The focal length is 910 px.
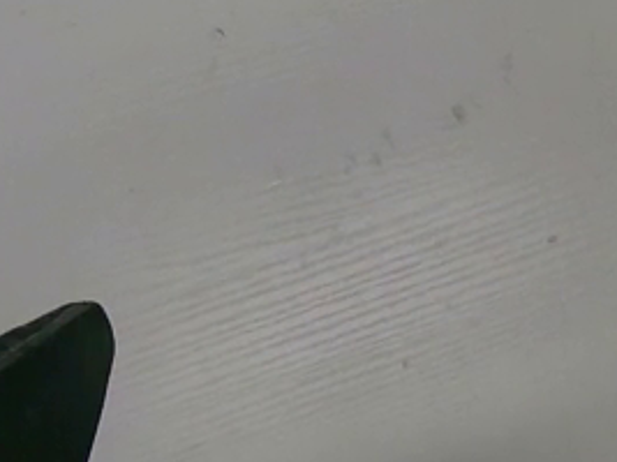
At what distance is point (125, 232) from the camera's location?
364mm

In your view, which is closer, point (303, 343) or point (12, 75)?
point (303, 343)

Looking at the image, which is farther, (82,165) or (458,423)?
(82,165)

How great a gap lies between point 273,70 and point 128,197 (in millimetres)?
77

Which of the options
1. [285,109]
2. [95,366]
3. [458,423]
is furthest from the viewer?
[285,109]

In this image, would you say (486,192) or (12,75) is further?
(12,75)

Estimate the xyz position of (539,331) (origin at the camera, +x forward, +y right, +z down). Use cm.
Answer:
(34.1, 8.9, 3.9)

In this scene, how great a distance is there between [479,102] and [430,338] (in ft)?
0.315

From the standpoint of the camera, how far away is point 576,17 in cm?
36.0

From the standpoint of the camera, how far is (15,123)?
0.376 metres

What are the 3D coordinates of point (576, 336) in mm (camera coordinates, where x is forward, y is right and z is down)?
(339, 103, 40)

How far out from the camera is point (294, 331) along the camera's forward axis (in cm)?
35.1

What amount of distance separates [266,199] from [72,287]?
0.083 m

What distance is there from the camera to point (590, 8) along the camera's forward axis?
1.181 feet

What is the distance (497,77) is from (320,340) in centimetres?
12.7

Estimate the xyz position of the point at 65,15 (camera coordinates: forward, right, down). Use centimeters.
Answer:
(38.2, -9.9, -8.9)

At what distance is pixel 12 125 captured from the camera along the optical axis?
0.376 meters

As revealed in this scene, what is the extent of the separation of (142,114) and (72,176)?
3.7 centimetres

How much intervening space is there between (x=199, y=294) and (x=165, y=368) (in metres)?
0.031

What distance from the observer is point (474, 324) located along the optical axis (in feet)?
1.129

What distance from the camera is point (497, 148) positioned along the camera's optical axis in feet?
1.163

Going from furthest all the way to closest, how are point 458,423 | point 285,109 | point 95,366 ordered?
point 285,109
point 458,423
point 95,366

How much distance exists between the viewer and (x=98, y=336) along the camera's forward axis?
15.4 cm
